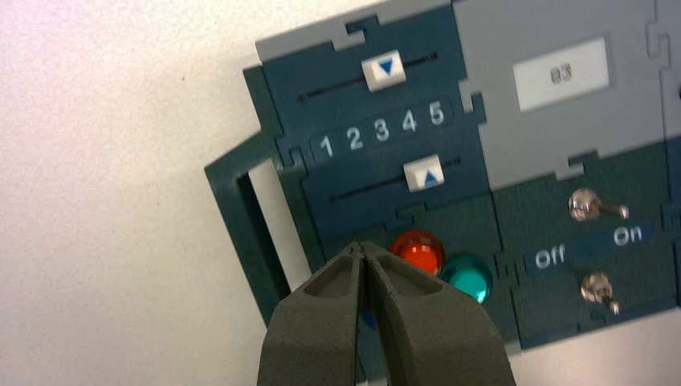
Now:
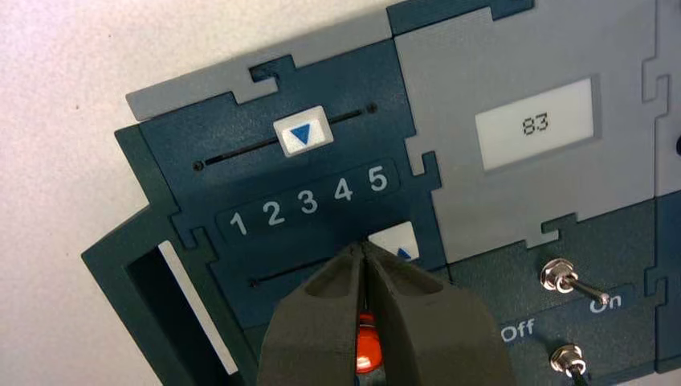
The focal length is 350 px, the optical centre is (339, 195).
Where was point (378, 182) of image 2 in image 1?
[437, 116]
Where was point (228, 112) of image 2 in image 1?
[327, 56]
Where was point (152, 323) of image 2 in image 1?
[250, 231]
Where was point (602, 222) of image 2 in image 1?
[620, 159]
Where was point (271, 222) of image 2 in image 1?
[352, 146]
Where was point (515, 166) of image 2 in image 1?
[546, 108]
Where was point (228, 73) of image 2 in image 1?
[329, 27]
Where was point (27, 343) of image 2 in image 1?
[114, 286]
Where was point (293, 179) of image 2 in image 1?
[371, 111]
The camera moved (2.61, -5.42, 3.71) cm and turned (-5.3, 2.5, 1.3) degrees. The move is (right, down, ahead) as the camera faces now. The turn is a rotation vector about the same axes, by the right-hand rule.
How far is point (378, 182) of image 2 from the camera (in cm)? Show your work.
Same point in image 1: (437, 116)
Lens distortion: small
With the camera's turn undone = (437, 116) rotated by (5.3, -2.5, -1.3) degrees = (421, 80)
Disparity in y = 80 − 182 = -102 px
Pixels from centre = 80 − 195 = -115 px
Depth = (focal length × move down − pixels from centre × move ahead) ÷ disparity = (350 × (-5.42) − (-115) × 3.71) ÷ (-102) = (-1897 − (-426.65)) ÷ (-102) = -1470.35 ÷ (-102) = 14.4 cm
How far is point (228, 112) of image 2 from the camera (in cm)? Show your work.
Same point in image 1: (327, 56)
Lens distortion: small
With the camera's turn undone = (327, 56) rotated by (5.3, -2.5, -1.3) degrees = (307, 17)
Disparity in y = 17 − 112 = -95 px
Pixels from centre = 17 − 195 = -178 px
Depth = (focal length × move down − pixels from centre × move ahead) ÷ disparity = (350 × (-5.42) − (-178) × 3.71) ÷ (-95) = (-1897 − (-660.38)) ÷ (-95) = -1236.62 ÷ (-95) = 13.0 cm
